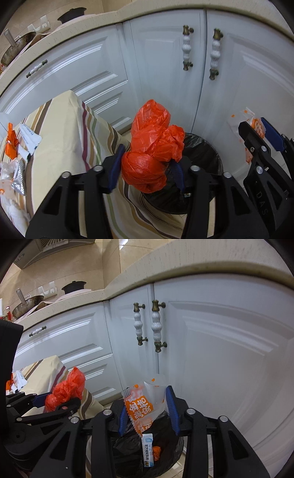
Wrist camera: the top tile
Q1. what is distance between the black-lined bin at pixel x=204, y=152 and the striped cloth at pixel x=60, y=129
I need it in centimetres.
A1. 41.5 centimetres

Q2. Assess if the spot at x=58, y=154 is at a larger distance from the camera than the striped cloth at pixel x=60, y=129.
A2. no

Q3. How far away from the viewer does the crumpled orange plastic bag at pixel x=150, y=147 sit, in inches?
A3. 3.7 inches

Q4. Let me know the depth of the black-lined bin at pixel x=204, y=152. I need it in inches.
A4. 13.9 inches

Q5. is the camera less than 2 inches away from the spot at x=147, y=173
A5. no

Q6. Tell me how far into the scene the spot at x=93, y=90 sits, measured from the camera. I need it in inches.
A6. 20.1 inches

